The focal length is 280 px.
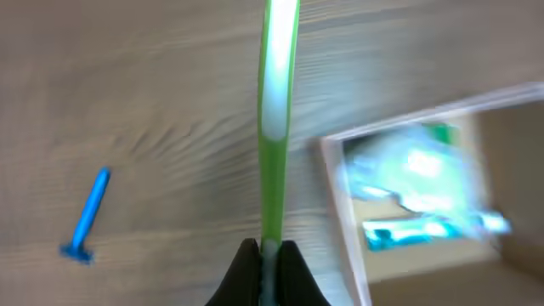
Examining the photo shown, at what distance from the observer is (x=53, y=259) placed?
0.34m

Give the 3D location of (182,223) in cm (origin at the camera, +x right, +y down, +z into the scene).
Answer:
(-11.1, 8.5, 33.6)

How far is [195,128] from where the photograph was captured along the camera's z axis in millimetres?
329

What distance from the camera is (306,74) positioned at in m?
0.32

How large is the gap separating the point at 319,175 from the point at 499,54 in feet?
0.81

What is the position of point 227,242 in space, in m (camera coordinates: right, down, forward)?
(-0.056, 0.108, 0.335)

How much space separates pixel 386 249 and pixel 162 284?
0.28 metres

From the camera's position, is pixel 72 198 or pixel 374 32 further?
pixel 72 198

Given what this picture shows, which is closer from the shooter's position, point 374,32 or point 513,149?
point 513,149

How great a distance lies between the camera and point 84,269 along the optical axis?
344mm

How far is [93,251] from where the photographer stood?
13.47 inches

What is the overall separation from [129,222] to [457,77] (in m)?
0.43

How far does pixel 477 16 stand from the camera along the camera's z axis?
1.017 ft

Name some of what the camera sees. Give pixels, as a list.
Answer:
- green toothbrush [276, 127]

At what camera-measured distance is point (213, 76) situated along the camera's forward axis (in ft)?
1.07

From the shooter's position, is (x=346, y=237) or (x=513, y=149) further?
(x=346, y=237)

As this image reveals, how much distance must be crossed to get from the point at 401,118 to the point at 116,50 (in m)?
0.35

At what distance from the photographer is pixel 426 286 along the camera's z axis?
290 mm
